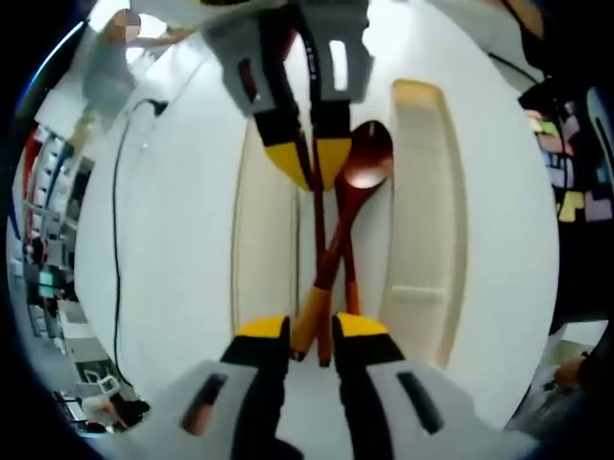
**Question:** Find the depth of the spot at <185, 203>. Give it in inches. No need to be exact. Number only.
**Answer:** 7

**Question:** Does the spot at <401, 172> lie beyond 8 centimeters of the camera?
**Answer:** Yes.

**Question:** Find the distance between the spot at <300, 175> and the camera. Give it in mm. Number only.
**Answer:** 134

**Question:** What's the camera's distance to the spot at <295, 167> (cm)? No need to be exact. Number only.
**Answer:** 13

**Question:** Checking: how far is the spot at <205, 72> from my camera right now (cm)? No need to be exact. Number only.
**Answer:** 26

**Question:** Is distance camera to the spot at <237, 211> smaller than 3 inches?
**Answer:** No.

